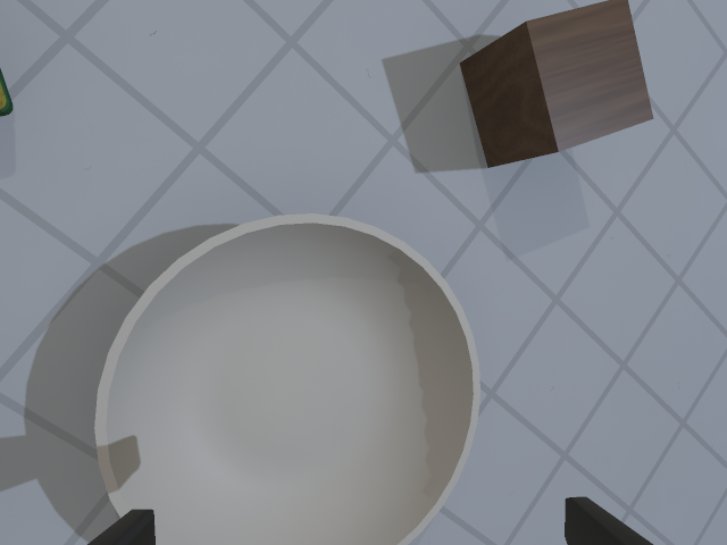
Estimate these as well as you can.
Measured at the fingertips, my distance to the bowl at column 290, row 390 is 101 millimeters.
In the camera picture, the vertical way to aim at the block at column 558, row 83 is up.
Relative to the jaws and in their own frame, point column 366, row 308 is 3 millimeters right, 25 millimeters up and 105 millimeters forward.
